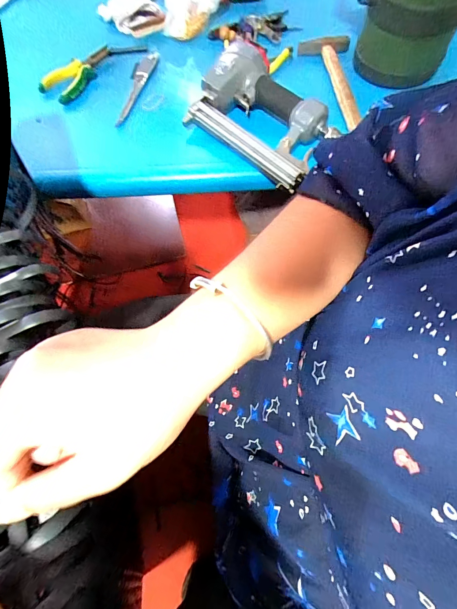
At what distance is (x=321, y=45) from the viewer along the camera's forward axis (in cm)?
56.6

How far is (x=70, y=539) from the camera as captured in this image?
0.165 m

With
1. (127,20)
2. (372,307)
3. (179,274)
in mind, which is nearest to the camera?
(372,307)

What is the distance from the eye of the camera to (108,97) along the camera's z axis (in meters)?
0.545

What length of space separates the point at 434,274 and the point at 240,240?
0.810 metres

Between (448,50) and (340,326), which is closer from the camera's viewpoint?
(340,326)

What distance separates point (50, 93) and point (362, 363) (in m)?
0.684

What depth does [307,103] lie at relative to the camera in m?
0.454

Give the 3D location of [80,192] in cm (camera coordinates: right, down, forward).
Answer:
(-23.9, -18.0, 48.9)

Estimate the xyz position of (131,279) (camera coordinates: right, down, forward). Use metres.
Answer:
(-0.315, -0.083, 0.987)

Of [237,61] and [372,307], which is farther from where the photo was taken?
[237,61]

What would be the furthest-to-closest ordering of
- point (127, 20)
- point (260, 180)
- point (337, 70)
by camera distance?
point (127, 20)
point (337, 70)
point (260, 180)

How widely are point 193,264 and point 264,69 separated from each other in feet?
1.900

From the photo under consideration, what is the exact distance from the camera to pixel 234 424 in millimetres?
315

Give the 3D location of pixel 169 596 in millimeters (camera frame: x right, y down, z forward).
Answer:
(-123, 611, 634)

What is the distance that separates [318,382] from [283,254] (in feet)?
0.276

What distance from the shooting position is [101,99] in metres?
0.541

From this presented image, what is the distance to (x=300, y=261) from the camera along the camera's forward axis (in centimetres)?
19.6

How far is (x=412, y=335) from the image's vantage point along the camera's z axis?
0.145 meters

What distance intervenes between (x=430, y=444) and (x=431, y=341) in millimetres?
47

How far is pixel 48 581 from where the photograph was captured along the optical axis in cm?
15.6

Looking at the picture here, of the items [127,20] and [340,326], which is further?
[127,20]

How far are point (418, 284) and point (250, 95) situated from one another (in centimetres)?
46.4
